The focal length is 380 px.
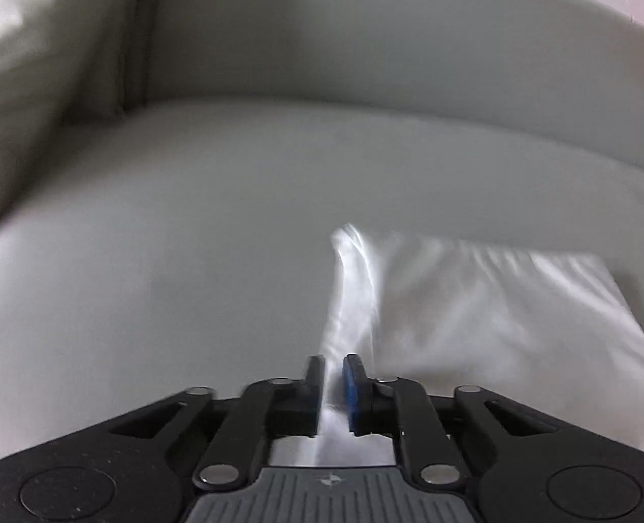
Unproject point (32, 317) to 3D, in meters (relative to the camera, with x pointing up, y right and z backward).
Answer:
(-0.038, -0.213, -0.217)

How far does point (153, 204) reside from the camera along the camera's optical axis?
12.56 inches

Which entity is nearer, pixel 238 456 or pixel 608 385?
pixel 238 456

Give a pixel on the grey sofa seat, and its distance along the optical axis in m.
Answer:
[176, 247], 0.276 m

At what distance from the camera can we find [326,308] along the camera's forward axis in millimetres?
234

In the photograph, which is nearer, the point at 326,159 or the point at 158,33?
the point at 326,159

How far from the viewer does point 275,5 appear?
18.23 inches

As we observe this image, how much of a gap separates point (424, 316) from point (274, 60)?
1.454ft

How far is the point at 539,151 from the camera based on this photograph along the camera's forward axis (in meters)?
0.443

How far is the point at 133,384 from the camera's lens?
188 mm

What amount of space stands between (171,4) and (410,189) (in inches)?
19.78

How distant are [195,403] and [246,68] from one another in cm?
53.1

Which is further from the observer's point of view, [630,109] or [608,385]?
[630,109]

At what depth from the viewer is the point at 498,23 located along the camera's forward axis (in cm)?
41.3

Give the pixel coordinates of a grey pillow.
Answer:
(14, 68)

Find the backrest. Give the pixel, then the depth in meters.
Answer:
(380, 33), 0.453 meters

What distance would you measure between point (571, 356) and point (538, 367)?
0.031 metres

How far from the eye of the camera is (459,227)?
1.010 ft

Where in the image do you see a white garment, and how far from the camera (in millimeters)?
(482, 313), 221 millimeters

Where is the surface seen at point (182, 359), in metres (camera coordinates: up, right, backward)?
(-0.056, -0.081, -0.204)

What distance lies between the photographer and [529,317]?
0.219 m
